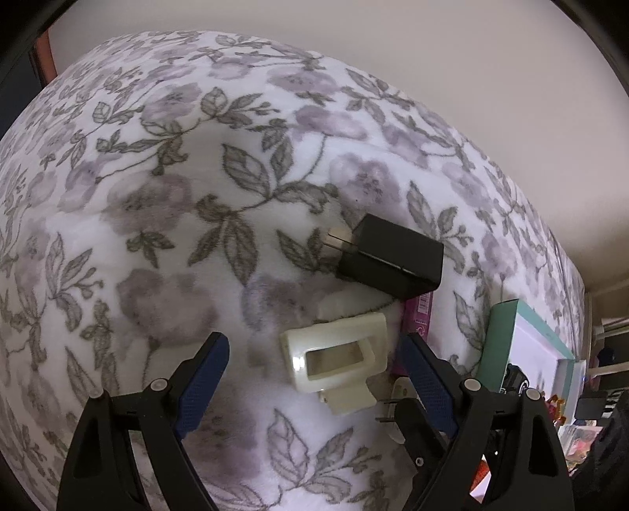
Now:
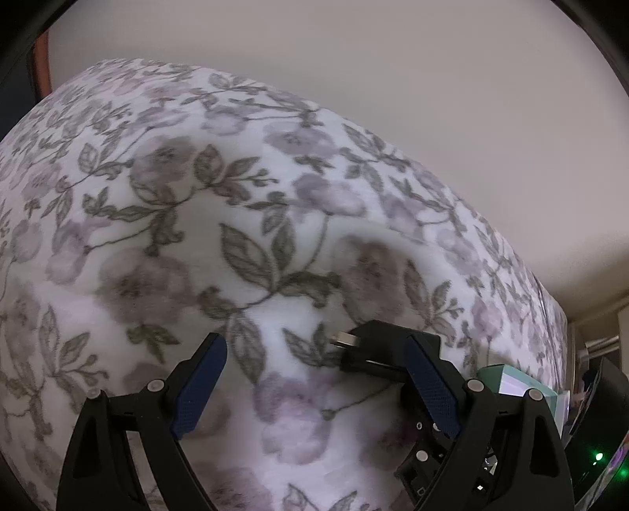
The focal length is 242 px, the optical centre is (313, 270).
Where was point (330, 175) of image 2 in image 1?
[330, 106]
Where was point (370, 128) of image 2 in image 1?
[374, 74]
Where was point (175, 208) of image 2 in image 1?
[181, 136]
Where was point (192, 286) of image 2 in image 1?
[191, 195]
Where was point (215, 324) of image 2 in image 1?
[210, 226]
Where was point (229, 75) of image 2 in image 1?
[235, 35]
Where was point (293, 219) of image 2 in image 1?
[292, 138]
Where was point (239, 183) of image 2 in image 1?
[242, 113]
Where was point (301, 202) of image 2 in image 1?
[301, 126]
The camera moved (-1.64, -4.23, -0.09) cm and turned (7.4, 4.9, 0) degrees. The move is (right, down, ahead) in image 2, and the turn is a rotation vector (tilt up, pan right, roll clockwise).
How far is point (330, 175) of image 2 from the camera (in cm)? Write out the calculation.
In image 1: (330, 106)
Lens distortion: too large to triangulate
Depth ≈ 21.4 cm
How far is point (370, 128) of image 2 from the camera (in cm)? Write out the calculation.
In image 1: (374, 74)
Lens distortion: too large to triangulate
Depth ≈ 27.8 cm
